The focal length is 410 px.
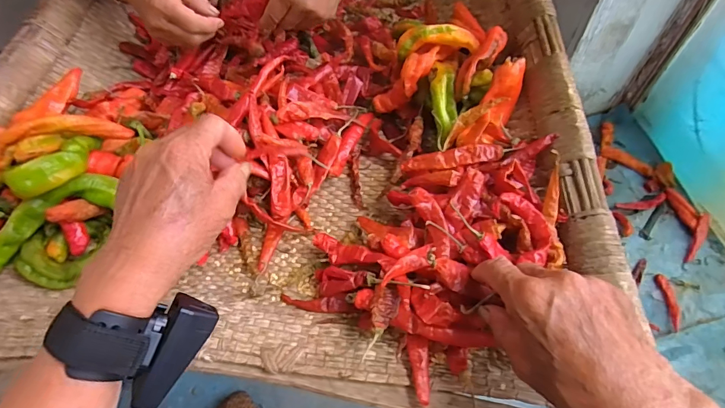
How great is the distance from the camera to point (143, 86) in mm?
512

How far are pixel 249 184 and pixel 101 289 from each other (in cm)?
19.5

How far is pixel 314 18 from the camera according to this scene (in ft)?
1.53

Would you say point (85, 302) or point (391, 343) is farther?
point (391, 343)

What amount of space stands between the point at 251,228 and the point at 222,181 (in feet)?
0.43

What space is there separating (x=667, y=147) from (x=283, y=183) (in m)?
0.92

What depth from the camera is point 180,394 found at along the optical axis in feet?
2.24

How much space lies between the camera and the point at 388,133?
476 millimetres

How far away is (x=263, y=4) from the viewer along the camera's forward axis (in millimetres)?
464

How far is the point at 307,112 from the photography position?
41.5 cm

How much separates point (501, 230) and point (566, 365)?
0.448 feet

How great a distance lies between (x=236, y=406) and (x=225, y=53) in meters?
0.53

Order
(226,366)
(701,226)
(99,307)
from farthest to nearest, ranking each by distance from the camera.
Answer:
(701,226), (226,366), (99,307)

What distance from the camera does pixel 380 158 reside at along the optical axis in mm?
461

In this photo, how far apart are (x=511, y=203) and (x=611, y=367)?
147 millimetres

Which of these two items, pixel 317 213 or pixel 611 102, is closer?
pixel 317 213

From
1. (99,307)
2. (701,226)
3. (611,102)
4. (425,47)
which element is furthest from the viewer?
(611,102)

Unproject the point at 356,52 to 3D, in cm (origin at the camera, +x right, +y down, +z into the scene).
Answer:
(-0.7, -19.9, 53.7)

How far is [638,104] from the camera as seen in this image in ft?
3.13

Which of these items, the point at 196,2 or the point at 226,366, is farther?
the point at 196,2

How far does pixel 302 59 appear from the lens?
52.3cm

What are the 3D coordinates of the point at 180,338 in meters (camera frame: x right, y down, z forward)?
(-0.117, 0.086, 0.263)

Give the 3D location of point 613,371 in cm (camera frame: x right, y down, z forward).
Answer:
(13.0, 8.7, 21.3)
